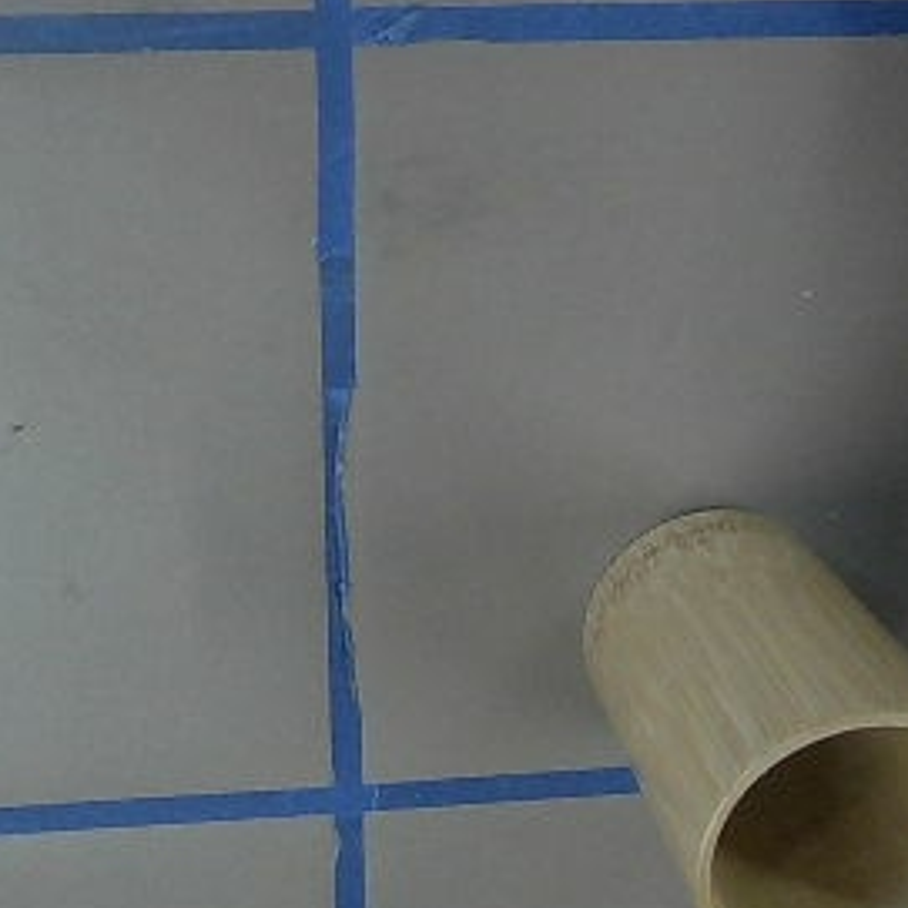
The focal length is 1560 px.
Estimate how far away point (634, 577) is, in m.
0.47
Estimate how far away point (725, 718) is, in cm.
38.3
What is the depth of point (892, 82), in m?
0.44
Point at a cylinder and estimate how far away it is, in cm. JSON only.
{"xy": [842, 832], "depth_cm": 43.9}
